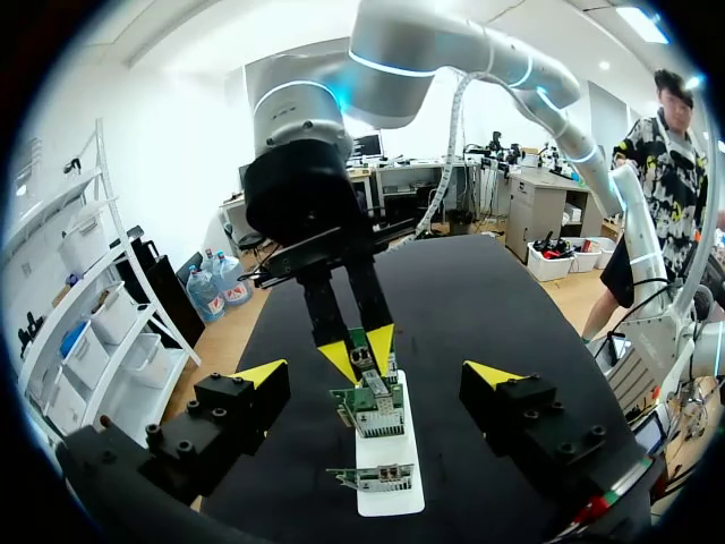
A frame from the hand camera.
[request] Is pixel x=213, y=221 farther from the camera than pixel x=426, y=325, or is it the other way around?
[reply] pixel x=213, y=221
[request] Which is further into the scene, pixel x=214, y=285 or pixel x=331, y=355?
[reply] pixel x=214, y=285
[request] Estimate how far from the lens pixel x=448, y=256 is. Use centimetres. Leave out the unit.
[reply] 64
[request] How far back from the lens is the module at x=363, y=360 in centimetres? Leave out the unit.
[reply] 17
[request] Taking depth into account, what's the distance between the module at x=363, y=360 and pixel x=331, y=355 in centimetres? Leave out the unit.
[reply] 3
